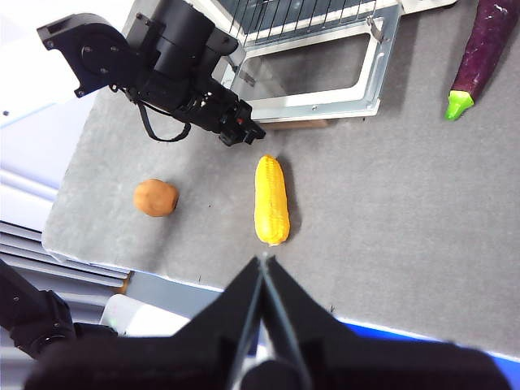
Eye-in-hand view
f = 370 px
what sideways move puts the gripper in line with the purple eggplant at [497, 15] in meters? Answer in JSON. Use signs: + is right.
Answer: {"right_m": 0.250}
From the tips of the fingers, how far forward along the approach axis is the purple eggplant at [497, 15] in meters? Answer in JSON.
Answer: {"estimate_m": 0.321}
wrist camera: gripper needs up or down to point at the purple eggplant at [497, 15]? Answer in JSON.
Answer: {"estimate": "up"}
